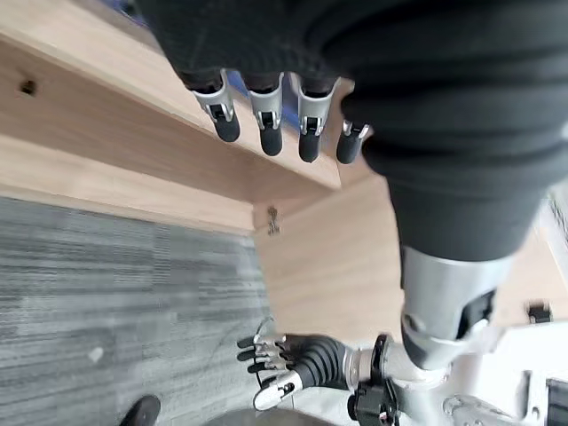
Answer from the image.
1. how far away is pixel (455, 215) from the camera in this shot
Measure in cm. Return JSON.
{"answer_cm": 6.2}
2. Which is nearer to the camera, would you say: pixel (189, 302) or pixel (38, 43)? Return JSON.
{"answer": "pixel (38, 43)"}
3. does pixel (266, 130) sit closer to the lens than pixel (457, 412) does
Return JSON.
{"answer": true}
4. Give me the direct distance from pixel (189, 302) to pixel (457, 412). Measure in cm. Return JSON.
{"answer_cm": 68.9}
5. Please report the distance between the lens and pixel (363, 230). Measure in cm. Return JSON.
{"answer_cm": 73.0}
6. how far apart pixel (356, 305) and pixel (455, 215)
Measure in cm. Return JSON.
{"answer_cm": 73.8}
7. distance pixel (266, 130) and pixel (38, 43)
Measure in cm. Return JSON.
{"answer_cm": 33.7}
